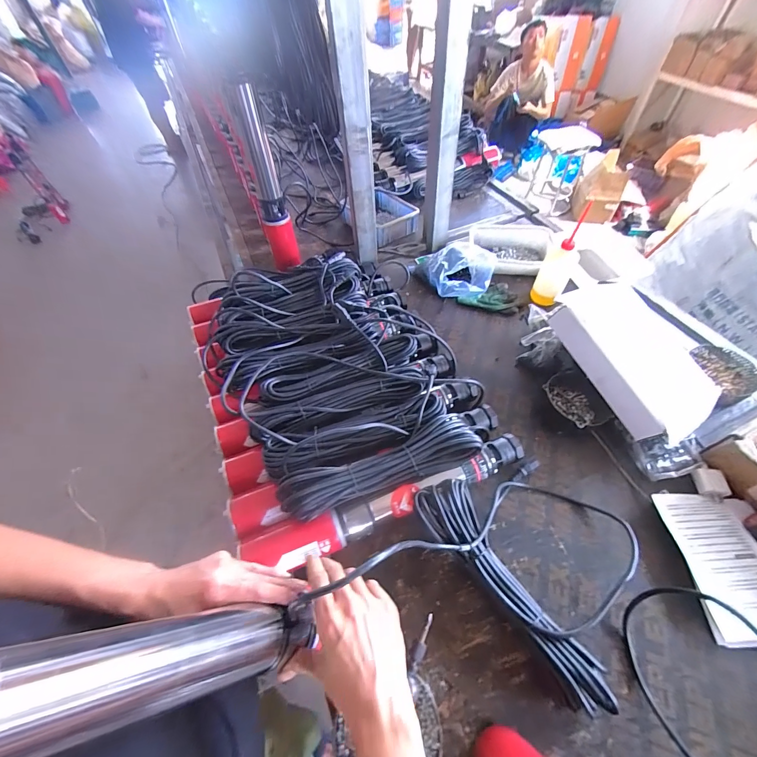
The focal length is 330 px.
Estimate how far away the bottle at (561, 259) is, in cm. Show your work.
Edge pixels: (589, 200), (541, 307)
True size ≈ 32.4 cm
Apparent size = √((589 − 541)² + (307 − 200)²) = 117 px
Distance = focal length × true size ÷ apparent size = 330 × 32.4 ÷ 117 = 91.4 cm
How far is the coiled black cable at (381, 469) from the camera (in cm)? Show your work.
Edge pixels: (280, 508), (474, 431)
True size ≈ 36.0 cm
Apparent size = √((474 − 280)² + (508 − 431)²) = 209 px
Distance = focal length × true size ÷ apparent size = 330 × 36.0 ÷ 209 = 56.8 cm
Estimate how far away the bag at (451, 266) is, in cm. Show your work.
Edge pixels: (416, 267), (494, 267)
True size ≈ 22.1 cm
Apparent size = 494 − 416 = 78 px
Distance = focal length × true size ÷ apparent size = 330 × 22.1 ÷ 78 = 93.5 cm
